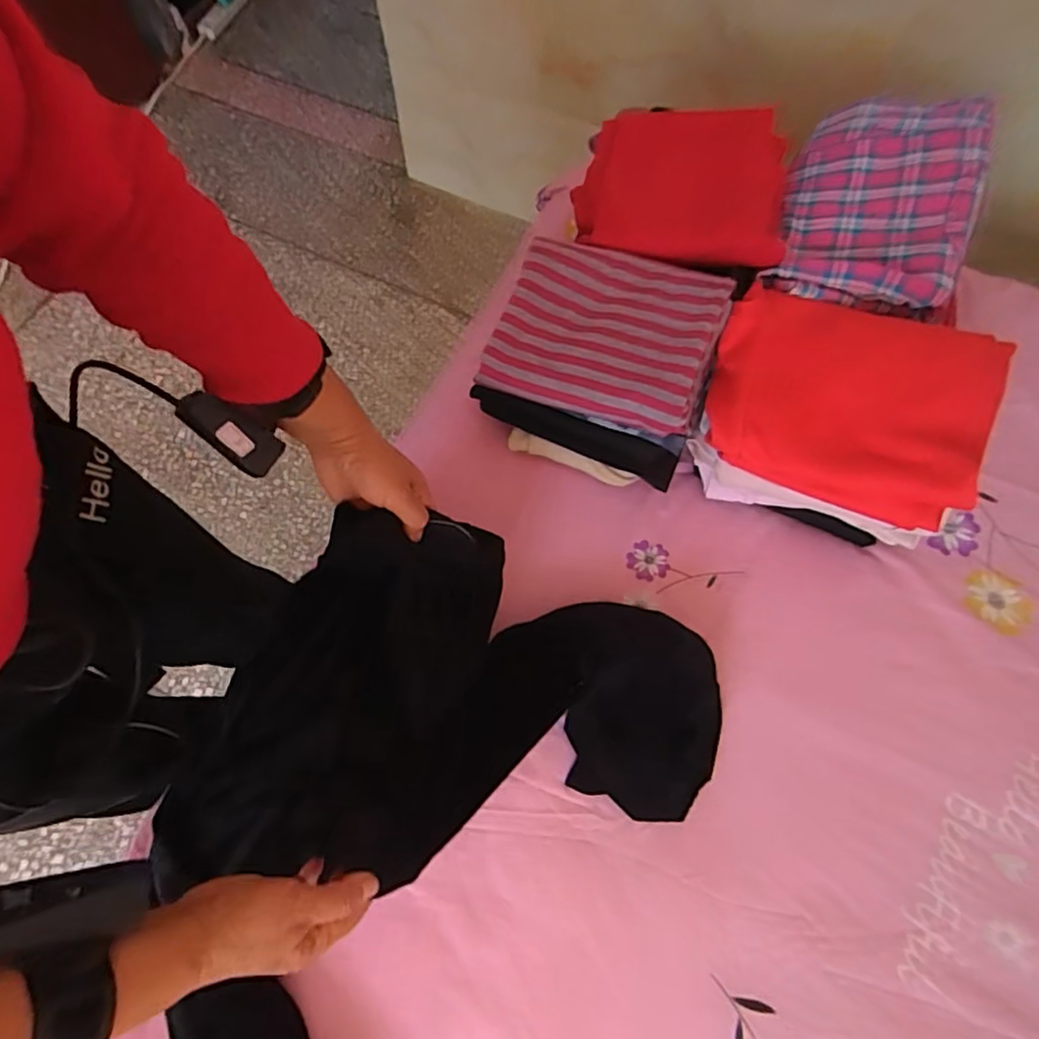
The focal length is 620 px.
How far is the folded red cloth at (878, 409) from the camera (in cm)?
59.9
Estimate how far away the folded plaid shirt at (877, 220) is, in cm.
63.9
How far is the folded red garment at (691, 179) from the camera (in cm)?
66.1
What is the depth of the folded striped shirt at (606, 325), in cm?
61.6
